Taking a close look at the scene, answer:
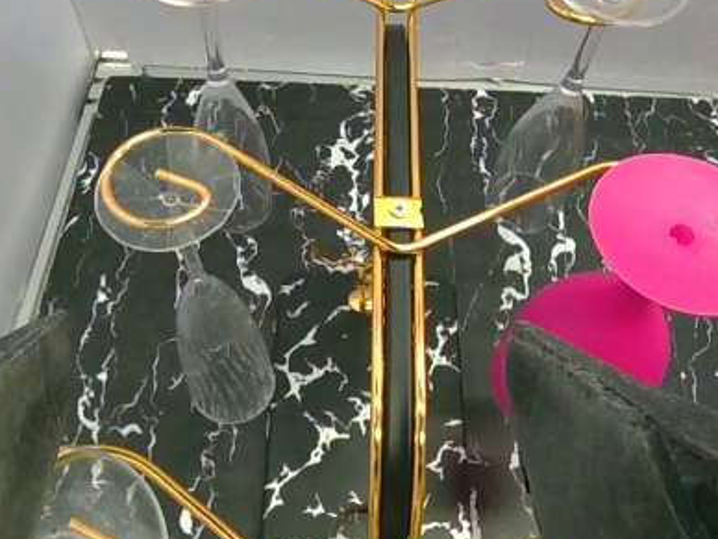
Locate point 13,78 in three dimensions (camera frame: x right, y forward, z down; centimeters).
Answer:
(-28.7, 57.4, -15.9)

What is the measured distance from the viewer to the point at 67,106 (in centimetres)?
68.2

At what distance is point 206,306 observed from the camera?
36.2 cm

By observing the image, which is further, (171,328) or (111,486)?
(171,328)

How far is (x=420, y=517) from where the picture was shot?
25.8cm

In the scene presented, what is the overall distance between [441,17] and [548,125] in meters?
0.270

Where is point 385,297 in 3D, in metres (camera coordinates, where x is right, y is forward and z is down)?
(0.010, 0.280, 0.010)

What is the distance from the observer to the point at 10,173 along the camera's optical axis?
58.3cm

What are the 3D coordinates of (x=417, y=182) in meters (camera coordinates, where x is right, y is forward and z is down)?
(0.024, 0.311, -0.037)

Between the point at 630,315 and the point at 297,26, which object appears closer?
the point at 630,315

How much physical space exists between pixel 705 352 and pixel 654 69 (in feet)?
0.969

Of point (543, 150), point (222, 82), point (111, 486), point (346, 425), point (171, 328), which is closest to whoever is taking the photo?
point (111, 486)

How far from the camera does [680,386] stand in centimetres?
57.1

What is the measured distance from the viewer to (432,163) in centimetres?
67.1

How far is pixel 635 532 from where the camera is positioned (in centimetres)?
9.5

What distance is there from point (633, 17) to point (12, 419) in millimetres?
350

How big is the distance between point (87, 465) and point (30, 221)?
45.4 cm

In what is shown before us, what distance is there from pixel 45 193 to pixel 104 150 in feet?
0.225

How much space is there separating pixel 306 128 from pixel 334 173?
0.195ft

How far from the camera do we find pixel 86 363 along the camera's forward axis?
1.824ft

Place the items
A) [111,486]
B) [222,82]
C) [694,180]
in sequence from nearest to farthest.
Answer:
1. [111,486]
2. [694,180]
3. [222,82]

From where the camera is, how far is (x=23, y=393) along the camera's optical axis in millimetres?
118

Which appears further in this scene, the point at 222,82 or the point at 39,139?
the point at 39,139
